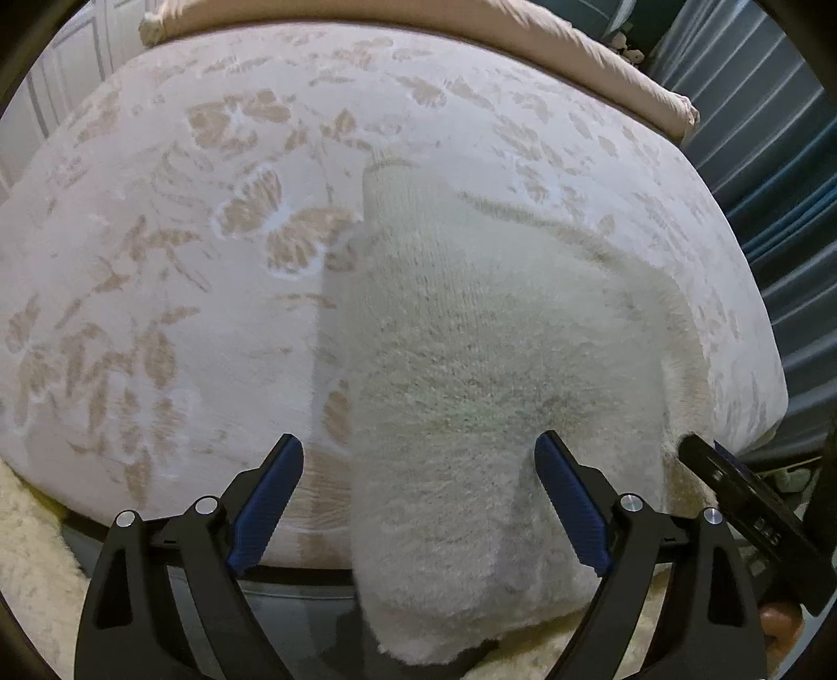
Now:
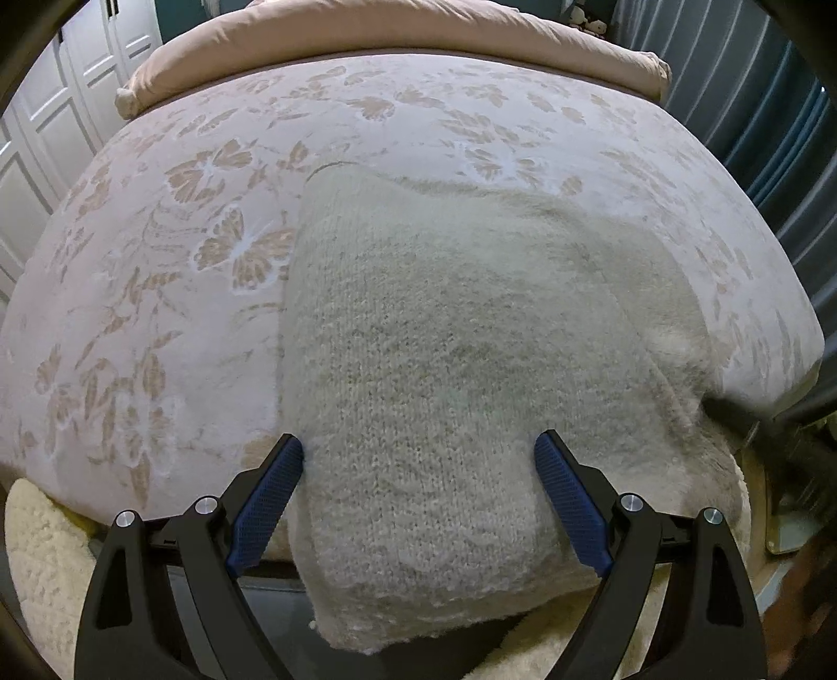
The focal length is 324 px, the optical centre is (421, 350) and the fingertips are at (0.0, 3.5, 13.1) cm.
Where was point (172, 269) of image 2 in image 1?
[188, 227]
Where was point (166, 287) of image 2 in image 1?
[179, 248]
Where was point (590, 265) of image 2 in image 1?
[634, 315]
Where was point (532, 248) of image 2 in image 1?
[591, 293]
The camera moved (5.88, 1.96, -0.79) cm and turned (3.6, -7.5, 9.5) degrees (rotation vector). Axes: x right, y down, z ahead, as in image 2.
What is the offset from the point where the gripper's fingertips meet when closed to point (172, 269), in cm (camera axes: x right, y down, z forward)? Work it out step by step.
Match in image 1: (188, 227)
Lens distortion: too large to triangulate
Depth by eye ≈ 21.1 cm
Right of the camera ≈ -21.4 cm
Down from the camera ≈ -7.0 cm
Offset = (right, down, depth) − fingertips = (-21.4, -7.0, 21.1) − (0.0, 3.5, 13.1) = (-21.4, -10.5, 8.0) cm
Between the fingers? no
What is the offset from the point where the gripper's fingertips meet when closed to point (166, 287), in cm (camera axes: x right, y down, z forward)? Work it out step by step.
Match in image 1: (179, 248)
Lens distortion: too large to triangulate
Depth by eye ≈ 20.2 cm
Right of the camera ≈ -21.2 cm
Down from the camera ≈ -5.2 cm
Offset = (right, down, depth) − fingertips = (-21.2, -5.2, 20.2) − (0.0, 3.5, 13.1) = (-21.2, -8.7, 7.1) cm
Between the fingers? no
